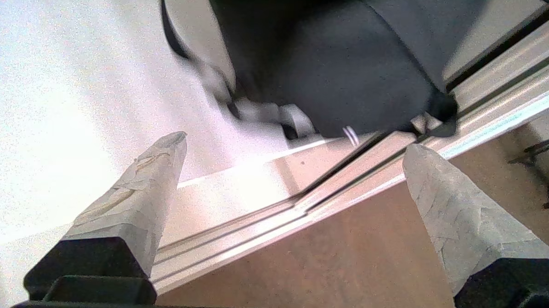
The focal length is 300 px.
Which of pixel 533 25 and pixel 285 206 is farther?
pixel 285 206

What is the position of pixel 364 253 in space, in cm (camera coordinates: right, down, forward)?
(32.4, 35.9, 107.2)

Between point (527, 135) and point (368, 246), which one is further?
point (527, 135)

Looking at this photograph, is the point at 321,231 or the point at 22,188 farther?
the point at 321,231

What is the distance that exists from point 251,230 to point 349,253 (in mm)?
398

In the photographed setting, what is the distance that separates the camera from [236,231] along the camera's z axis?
84.4cm

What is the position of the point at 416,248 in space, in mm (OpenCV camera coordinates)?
(563, 377, 1182)

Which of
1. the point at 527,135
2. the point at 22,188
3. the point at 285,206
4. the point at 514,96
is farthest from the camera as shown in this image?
the point at 527,135

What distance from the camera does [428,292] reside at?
3.601 feet

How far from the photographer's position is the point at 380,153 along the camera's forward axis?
0.61 m

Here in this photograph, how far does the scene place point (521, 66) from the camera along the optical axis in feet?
1.25

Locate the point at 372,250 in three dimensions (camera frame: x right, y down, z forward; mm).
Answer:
(360, 357, 1092)

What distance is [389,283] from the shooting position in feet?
3.44

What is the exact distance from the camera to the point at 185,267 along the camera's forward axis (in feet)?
2.42

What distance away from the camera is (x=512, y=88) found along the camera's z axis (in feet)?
1.32

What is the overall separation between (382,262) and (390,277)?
0.189ft

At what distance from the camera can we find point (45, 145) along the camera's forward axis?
315 mm

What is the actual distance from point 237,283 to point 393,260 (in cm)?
61.3

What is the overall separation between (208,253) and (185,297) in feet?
0.41

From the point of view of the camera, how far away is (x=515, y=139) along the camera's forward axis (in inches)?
71.92

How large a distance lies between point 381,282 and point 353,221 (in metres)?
0.23

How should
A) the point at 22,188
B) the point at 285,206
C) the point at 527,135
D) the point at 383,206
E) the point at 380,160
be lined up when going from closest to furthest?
the point at 22,188
the point at 380,160
the point at 285,206
the point at 383,206
the point at 527,135

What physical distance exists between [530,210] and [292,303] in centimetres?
146.8
